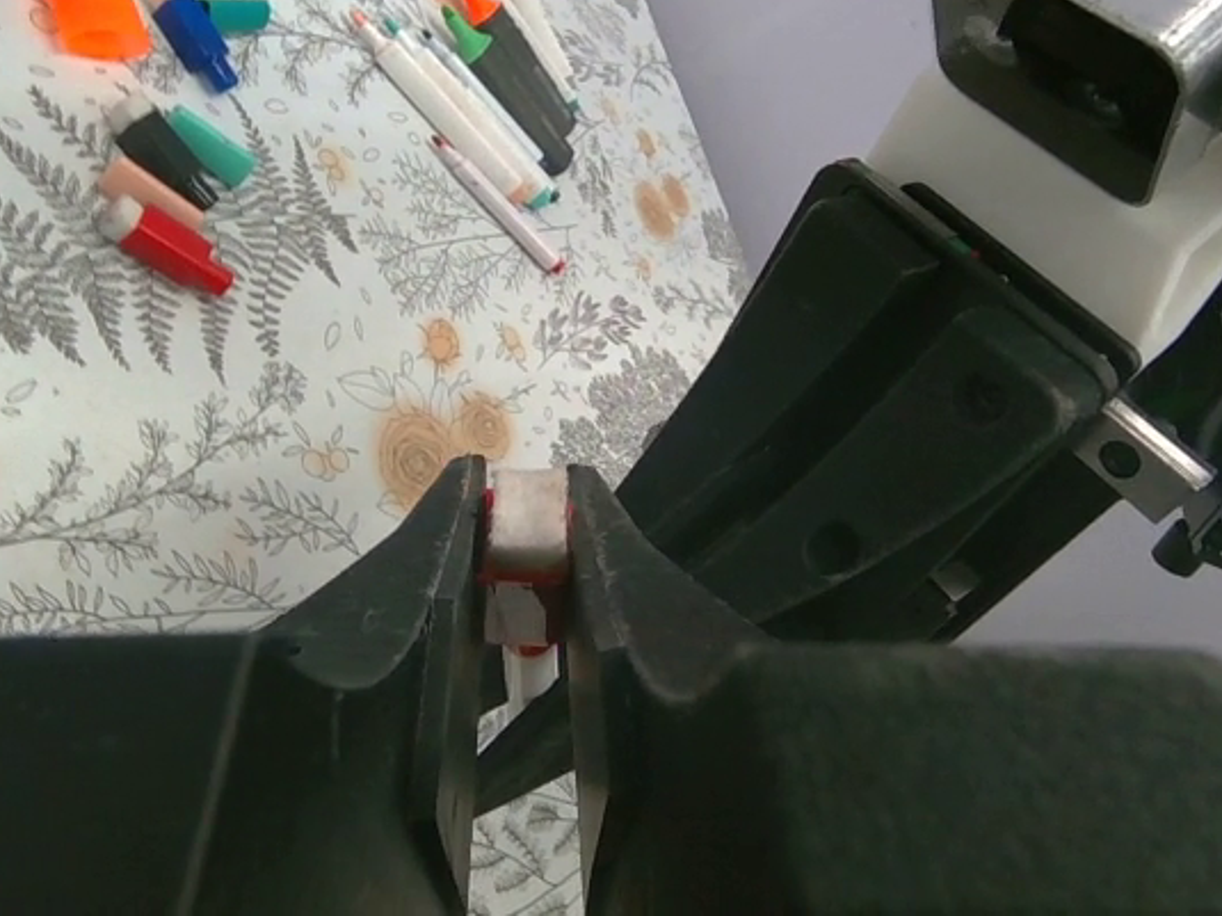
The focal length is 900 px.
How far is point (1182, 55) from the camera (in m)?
0.104
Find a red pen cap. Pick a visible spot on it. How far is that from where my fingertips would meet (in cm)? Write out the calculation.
Where the fingertips would meet: at (524, 484), depth ≈ 14.9 cm
Red pen cap: at (163, 243), depth ≈ 26.4 cm
Ahead = object depth - fingertip depth = 26.4 - 14.9 = 11.5 cm
Right of the fingertips ≈ -10.8 cm
Down from the fingertips ≈ -5.7 cm
Distance = √(ahead² + right² + down²) = √(11.5² + (-10.8)² + (-5.7)²) = 16.8 cm
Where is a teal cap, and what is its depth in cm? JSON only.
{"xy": [222, 156], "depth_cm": 29.7}
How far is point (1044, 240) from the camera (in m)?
0.142
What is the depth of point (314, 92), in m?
0.353
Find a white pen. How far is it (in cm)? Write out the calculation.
Position in the image: (455, 163)
Edge pixels: (432, 138), (558, 270)
Apparent span = √((558 - 432)² + (270 - 138)²) = 182 px
Actual span ≈ 8.6 cm
Distance = focal length × actual span / apparent span = 900 × 8.6 / 182 = 42.5 cm
